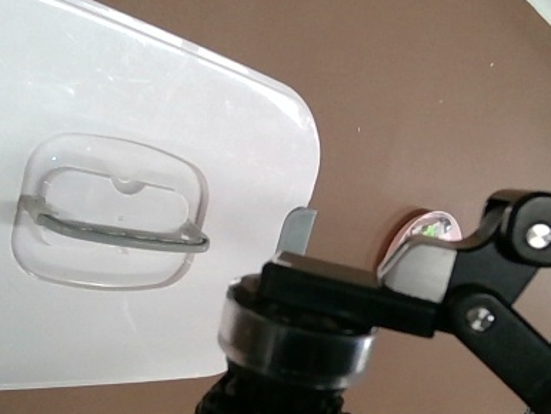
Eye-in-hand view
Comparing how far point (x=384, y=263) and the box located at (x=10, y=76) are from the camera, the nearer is point (x=384, y=263).
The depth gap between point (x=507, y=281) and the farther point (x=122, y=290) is 25 centimeters.
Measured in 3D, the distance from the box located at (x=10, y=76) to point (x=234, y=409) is 25 centimeters.
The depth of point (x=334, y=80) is 65 centimeters.
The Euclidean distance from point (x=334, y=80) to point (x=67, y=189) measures 39 centimeters.
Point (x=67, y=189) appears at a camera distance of 33 centimeters.
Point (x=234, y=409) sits 11 centimeters from the camera.
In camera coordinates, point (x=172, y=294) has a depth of 40 centimeters.
